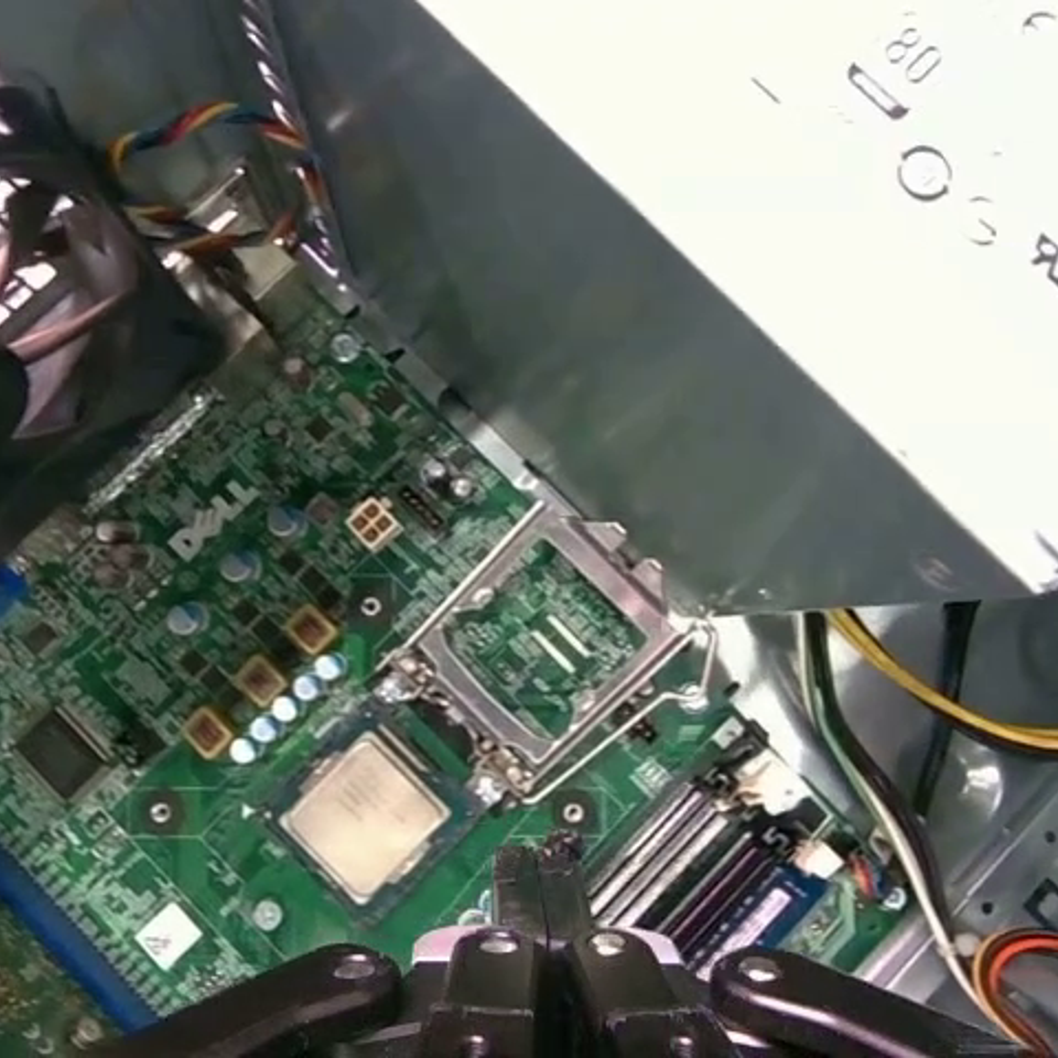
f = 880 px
the cpu width, estimated	1.3 inches
the cpu z distance from camera	8.6 inches
